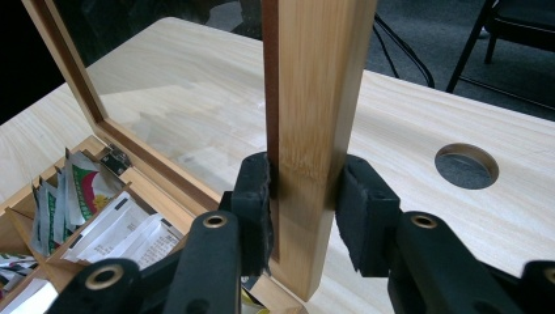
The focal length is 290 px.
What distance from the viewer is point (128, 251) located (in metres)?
0.186

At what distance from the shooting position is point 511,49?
1.179 m

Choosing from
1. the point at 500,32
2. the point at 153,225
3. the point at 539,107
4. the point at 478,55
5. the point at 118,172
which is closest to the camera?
the point at 153,225

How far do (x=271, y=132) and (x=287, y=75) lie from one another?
0.020 meters

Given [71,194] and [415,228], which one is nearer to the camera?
[415,228]

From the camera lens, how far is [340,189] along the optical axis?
9.1cm

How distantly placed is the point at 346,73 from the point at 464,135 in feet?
0.874

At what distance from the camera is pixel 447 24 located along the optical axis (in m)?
1.370

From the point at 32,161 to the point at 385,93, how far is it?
439 mm

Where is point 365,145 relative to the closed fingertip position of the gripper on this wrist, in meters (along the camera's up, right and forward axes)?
(0.017, 0.080, 0.171)

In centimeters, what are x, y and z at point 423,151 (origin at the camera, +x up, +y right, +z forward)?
(0.5, 13.9, 26.9)

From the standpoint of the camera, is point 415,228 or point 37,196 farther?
point 37,196

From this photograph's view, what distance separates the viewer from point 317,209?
0.290 ft

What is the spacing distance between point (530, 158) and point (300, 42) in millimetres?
284

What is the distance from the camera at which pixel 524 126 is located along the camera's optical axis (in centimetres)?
26.6

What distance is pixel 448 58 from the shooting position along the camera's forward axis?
48.37 inches

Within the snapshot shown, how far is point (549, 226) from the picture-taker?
8.32 inches

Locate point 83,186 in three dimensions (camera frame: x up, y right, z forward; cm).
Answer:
(-2.3, -15.1, 22.0)

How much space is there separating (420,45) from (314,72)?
1.500 meters

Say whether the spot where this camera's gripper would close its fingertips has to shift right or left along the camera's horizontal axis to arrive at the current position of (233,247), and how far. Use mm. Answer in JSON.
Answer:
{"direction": "left", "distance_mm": 18}

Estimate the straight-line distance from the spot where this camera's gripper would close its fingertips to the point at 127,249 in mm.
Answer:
141

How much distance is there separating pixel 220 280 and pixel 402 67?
139.5 cm

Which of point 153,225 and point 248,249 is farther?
point 153,225

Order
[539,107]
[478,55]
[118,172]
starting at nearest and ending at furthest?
1. [118,172]
2. [539,107]
3. [478,55]

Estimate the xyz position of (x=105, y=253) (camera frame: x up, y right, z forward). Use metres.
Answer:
(-0.068, -0.122, 0.200)

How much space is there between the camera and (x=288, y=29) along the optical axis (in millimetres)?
63

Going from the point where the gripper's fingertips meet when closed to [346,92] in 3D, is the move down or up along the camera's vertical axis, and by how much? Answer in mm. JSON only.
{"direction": "up", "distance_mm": 22}
